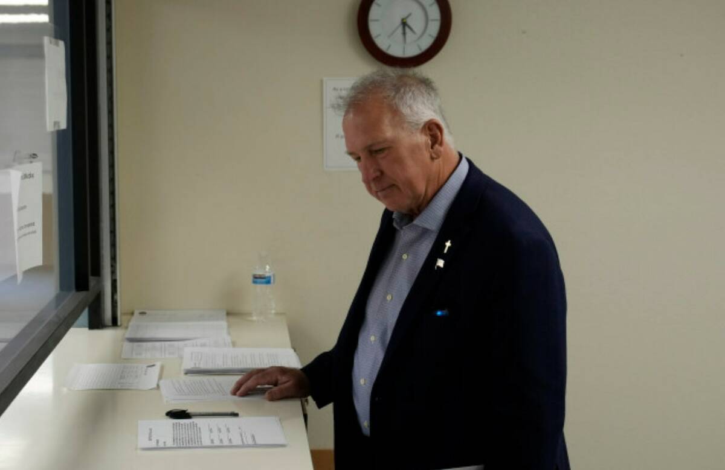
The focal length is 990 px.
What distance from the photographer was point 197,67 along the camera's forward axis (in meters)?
3.40

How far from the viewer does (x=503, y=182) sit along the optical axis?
3523mm

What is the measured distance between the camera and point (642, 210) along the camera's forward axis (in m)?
3.57

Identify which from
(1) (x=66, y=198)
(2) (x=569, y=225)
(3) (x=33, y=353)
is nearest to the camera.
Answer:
(3) (x=33, y=353)

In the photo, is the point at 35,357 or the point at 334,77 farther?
the point at 334,77

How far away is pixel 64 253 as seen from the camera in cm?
300

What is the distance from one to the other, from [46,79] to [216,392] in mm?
874

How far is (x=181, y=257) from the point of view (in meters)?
3.49

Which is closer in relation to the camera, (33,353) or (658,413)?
(33,353)

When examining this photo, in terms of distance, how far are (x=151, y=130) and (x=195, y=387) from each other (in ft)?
3.93

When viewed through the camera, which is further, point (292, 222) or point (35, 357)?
point (292, 222)

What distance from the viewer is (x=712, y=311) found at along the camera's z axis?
3.63 meters

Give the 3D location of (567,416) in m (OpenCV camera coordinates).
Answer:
(0.76, 0.68, 3.67)

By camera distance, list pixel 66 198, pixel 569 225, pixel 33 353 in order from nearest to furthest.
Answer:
pixel 33 353, pixel 66 198, pixel 569 225

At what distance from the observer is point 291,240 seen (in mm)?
3512

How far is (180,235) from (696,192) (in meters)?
1.86

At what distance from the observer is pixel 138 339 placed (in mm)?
3076

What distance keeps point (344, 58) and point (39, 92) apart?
1.26 m

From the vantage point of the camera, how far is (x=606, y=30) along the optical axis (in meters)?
3.48

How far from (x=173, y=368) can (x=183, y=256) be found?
791 millimetres

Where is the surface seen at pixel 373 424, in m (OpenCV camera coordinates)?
(0.02, 0.40, 2.11)

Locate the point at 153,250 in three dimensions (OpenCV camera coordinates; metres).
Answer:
(-0.74, 0.06, 3.47)

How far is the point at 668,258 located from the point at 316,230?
50.5 inches
